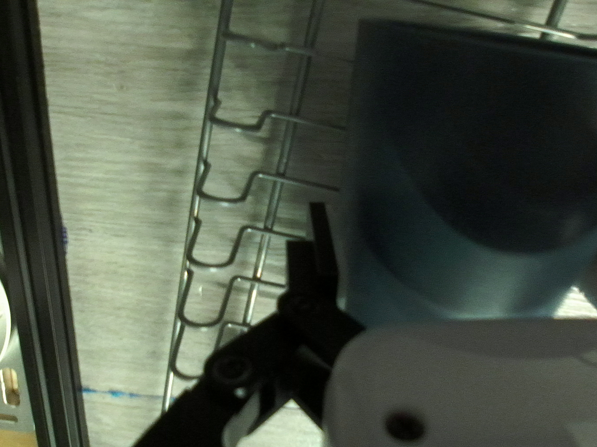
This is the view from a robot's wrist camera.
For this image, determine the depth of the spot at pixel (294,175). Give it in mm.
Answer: 201 millimetres or so.
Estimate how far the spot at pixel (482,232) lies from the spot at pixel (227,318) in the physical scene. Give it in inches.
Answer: Approximately 5.9 inches.
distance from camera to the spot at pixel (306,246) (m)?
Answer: I'd say 0.133 metres.
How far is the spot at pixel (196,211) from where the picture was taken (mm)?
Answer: 206 millimetres, roughly.
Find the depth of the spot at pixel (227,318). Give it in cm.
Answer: About 23.0 centimetres.
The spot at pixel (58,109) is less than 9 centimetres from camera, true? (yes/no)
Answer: no
